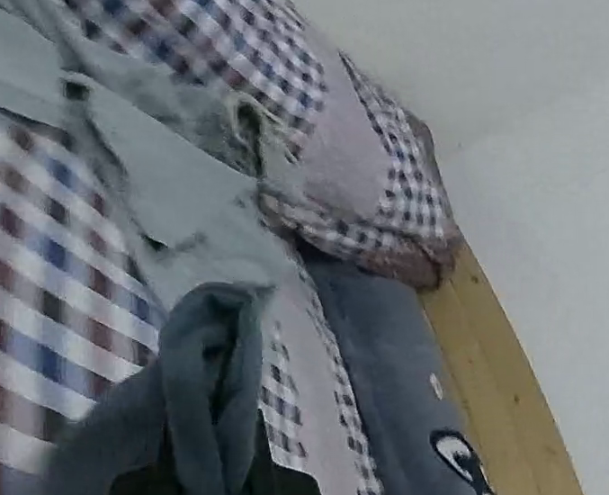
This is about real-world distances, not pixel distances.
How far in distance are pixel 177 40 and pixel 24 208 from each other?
1.331ft

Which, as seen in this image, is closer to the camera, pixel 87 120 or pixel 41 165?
pixel 41 165

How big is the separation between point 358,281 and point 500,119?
2.761 feet

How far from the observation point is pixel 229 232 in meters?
0.63

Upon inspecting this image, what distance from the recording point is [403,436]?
3.294ft

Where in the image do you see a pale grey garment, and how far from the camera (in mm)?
[129,110], 544 mm

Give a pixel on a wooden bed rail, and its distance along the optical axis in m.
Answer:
(516, 398), 1.251 m

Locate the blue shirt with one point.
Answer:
(210, 371)

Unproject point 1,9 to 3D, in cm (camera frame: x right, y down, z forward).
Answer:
(-26.4, -22.3, 41.5)

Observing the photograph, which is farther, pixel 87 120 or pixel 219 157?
pixel 219 157

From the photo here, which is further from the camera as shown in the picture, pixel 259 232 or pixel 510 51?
pixel 510 51

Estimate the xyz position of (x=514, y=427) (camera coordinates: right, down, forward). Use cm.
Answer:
(51.7, 41.5, 121.3)

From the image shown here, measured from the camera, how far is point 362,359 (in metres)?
1.13

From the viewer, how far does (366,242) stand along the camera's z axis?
1159 millimetres

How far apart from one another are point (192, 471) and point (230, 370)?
0.02m

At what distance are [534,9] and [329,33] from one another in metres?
0.64

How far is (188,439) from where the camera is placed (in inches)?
3.87

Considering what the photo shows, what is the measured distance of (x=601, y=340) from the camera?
128.3 cm

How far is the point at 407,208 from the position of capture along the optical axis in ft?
3.80

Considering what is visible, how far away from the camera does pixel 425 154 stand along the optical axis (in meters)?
1.33
